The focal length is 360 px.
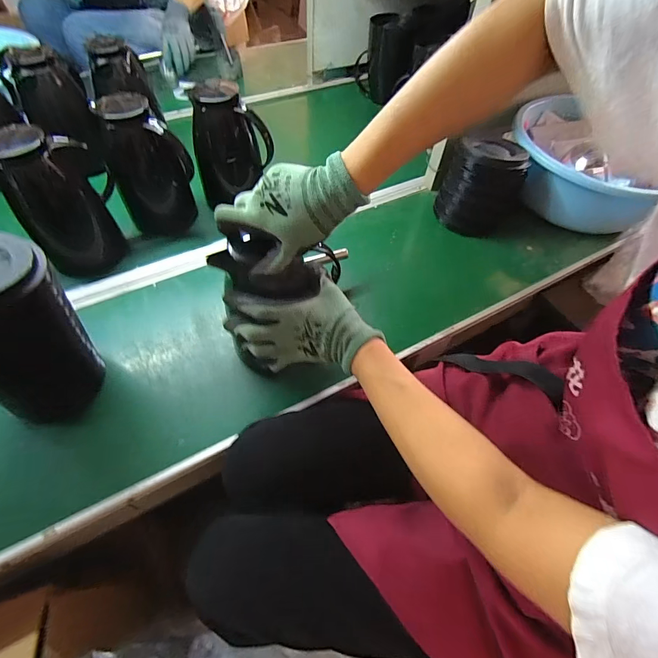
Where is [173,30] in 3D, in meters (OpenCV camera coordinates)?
(-0.454, -0.872, 1.045)

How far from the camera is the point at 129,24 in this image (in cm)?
108.6

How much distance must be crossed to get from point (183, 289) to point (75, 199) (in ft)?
0.744

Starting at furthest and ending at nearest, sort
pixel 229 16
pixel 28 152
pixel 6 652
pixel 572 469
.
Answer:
1. pixel 229 16
2. pixel 28 152
3. pixel 6 652
4. pixel 572 469

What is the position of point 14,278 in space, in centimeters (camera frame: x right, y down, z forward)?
(-32.4, -5.3, 36.9)

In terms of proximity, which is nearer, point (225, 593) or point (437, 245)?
point (225, 593)

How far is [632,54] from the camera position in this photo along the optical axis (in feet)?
0.796

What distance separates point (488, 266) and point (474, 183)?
0.158 m

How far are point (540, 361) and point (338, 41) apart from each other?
3.484 ft

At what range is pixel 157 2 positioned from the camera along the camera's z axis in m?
1.187

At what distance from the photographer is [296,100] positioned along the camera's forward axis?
42.65 inches

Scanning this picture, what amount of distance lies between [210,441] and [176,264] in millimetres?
350

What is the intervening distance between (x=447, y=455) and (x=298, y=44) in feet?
5.120

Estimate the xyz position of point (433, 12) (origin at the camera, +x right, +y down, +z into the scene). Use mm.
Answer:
(284, -864, 975)

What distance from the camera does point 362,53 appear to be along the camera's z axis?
1.056m

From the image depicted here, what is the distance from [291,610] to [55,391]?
0.407 metres

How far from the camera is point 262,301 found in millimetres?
406

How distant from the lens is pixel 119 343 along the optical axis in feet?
1.859

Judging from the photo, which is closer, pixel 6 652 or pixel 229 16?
pixel 6 652

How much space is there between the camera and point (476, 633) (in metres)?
0.345

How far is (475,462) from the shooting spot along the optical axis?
0.288 m

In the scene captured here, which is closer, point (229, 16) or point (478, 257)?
point (478, 257)

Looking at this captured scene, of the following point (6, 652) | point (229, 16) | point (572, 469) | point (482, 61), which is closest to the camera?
point (482, 61)
